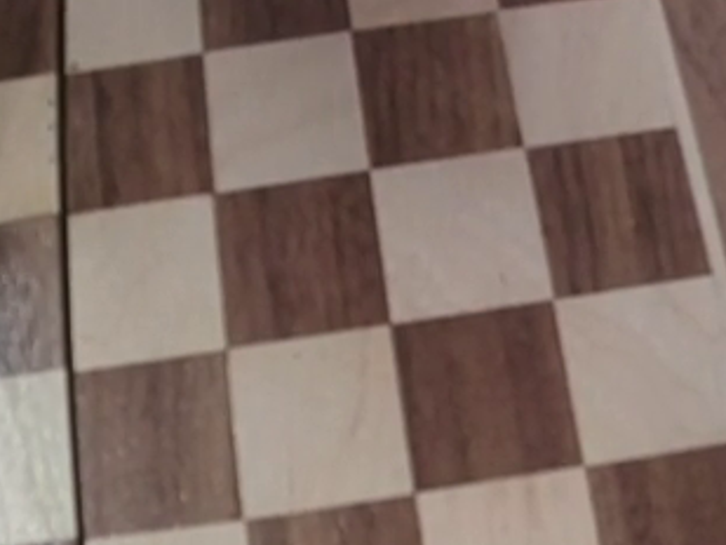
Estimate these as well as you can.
Input: Is point column 708, row 170 more than 100mm from where the picture was taken? True or false?
Output: True
Input: From the camera, how far is point column 438, row 426?
Output: Looks like 208mm.
Input: Is point column 496, row 69 less than 300mm away from where the picture was taken? True or false?
Output: True
Input: So how far away from us is point column 377, row 379 in this picture?
Output: Roughly 212mm from the viewpoint.
Input: How much distance separates the camera from point column 637, row 128?
Output: Point column 637, row 128 sits about 223mm away.
Input: What's the z-distance of point column 358, row 492 from the camera?
Output: Its depth is about 206mm.
Input: Depth reading at point column 543, row 355?
Output: Approximately 211mm.
Input: Point column 708, row 170 is how far from point column 543, row 355?
Output: The distance is about 48mm.
